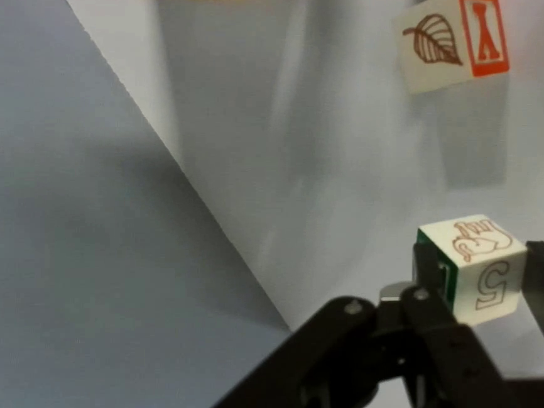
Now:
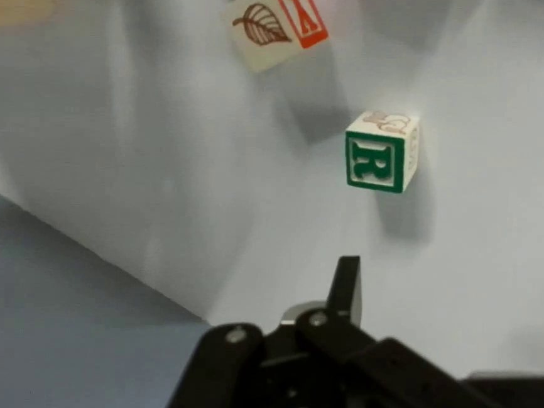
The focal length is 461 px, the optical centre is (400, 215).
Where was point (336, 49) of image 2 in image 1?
[513, 88]
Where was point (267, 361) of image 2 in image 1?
on the gripper
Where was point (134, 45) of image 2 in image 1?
[308, 40]
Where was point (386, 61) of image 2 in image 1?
out of view
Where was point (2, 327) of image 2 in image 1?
[115, 273]
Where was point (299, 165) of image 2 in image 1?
[430, 206]
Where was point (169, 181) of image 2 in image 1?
[300, 182]
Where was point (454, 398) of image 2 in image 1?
on the gripper
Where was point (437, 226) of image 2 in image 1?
out of view
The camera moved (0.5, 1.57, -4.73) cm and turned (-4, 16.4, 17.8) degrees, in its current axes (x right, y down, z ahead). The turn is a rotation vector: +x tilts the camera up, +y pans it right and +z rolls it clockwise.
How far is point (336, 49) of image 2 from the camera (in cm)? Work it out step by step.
Same point in image 1: (513, 88)
Lens distortion: small
With the camera's turn undone = (513, 88) rotated by (4, -16.4, -17.8) degrees = (333, 47)
Disparity in x = 333 - 336 = -3 px, too small to triangulate
Estimated depth ~ 23.5 cm
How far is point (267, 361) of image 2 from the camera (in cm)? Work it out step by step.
Same point in image 1: it moves with the camera, so can't triangulate
Estimated depth ~ 10.9 cm
